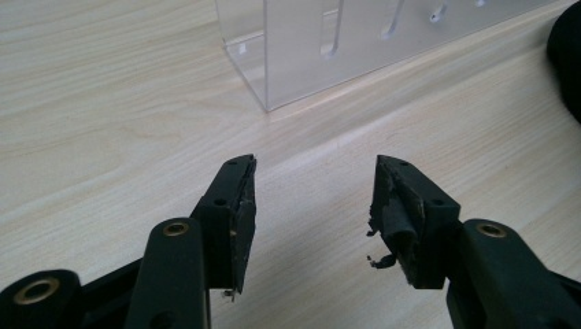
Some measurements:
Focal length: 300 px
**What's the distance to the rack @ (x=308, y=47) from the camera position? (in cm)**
14.7 centimeters.

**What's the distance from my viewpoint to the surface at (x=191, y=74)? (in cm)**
18.8 centimeters.

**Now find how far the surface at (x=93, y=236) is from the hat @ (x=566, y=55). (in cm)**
30.6 centimeters.

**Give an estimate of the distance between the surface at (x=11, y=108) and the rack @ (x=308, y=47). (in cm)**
17.0 centimeters.

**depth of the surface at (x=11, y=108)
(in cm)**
16.7 centimeters.

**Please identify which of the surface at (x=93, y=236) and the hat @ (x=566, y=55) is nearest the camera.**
The surface at (x=93, y=236).

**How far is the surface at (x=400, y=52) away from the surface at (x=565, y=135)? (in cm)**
11.1 centimeters.

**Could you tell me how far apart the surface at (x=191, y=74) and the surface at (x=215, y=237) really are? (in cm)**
14.4 centimeters.

